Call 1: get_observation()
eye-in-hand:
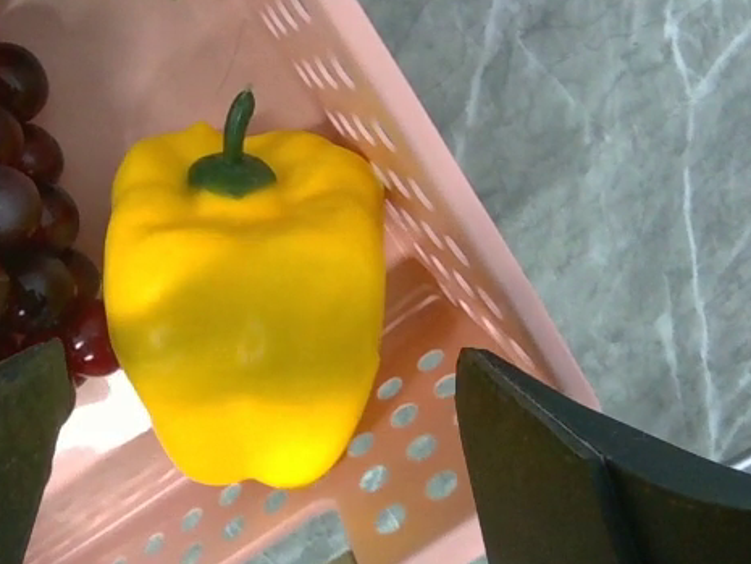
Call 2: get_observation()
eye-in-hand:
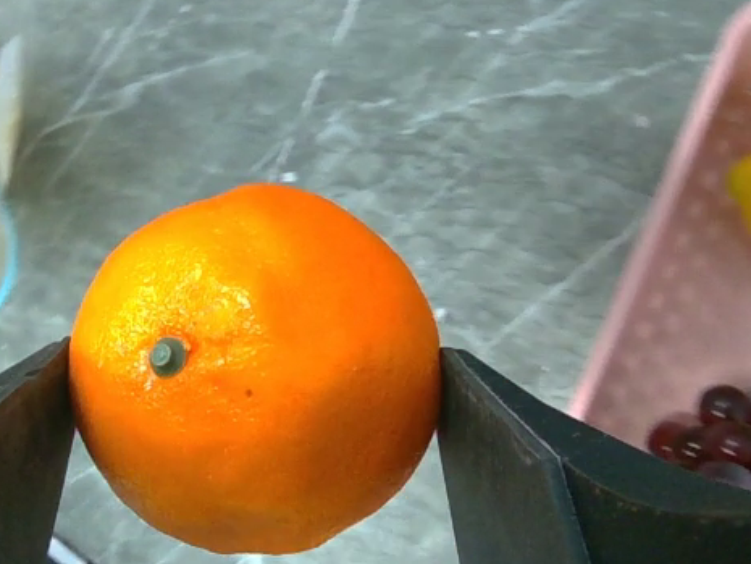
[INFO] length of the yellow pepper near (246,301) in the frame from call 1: 0.094 m
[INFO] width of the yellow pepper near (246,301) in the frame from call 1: 0.064 m
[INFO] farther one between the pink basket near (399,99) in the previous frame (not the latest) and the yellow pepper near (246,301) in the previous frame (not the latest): the yellow pepper
